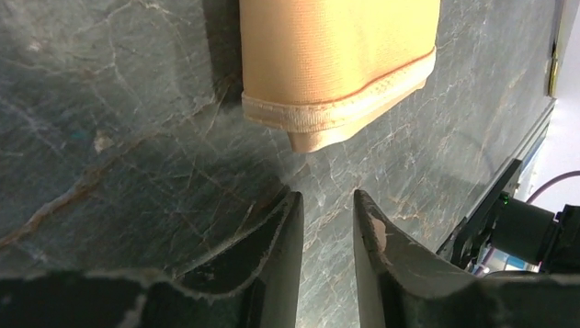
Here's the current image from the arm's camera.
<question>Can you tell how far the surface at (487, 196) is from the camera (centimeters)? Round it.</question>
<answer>43 cm</answer>
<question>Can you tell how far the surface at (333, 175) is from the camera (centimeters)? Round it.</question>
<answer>17 cm</answer>
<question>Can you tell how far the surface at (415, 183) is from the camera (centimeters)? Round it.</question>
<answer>24 cm</answer>
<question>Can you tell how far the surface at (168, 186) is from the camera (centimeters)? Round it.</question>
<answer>11 cm</answer>
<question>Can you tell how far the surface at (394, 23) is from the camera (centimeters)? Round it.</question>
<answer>12 cm</answer>
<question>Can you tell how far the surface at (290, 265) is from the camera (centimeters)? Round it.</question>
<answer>11 cm</answer>
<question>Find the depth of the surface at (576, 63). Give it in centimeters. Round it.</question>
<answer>56 cm</answer>
